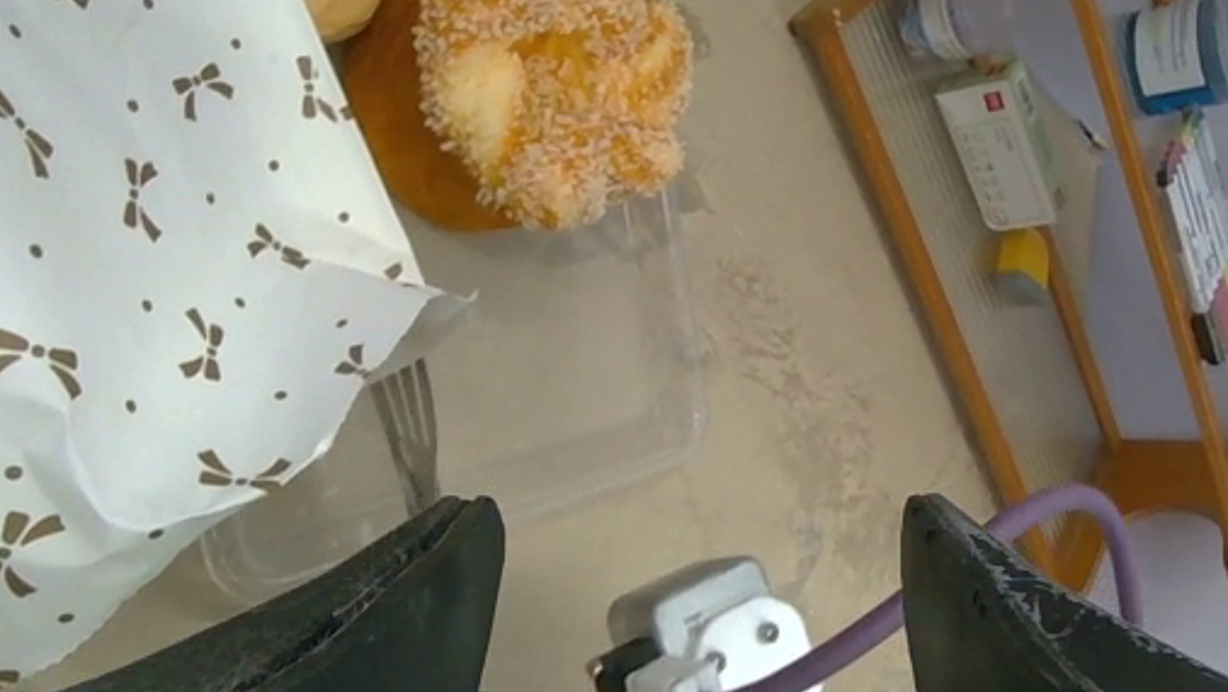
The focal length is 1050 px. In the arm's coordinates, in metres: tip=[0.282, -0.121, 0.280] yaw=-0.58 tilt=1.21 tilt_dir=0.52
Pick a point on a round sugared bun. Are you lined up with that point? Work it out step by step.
Round sugared bun: at (552, 47)
Going straight down, the gripper lands at: (51, 499)
Offset right in the image: about 0.122 m
Offset up in the image: about 0.166 m
Image right, in the arm's axes = (cos(yaw), sin(yaw)) = (cos(-0.58), sin(-0.58)) = (0.836, -0.548)
Image up, in the arm's axes = (-sin(yaw), cos(yaw)) = (0.548, 0.836)
Move = offset right * image right + offset up * image up = 0.122 * (0.836, -0.548) + 0.166 * (0.548, 0.836) = (0.193, 0.072) m
Target = tip + move = (0.282, -0.121) + (0.193, 0.072) = (0.475, -0.049) m
Distance to move = sqrt(0.193^2 + 0.072^2) = 0.206 m
Lined up (within 0.02 m)? 0.206 >= 0.02, so no
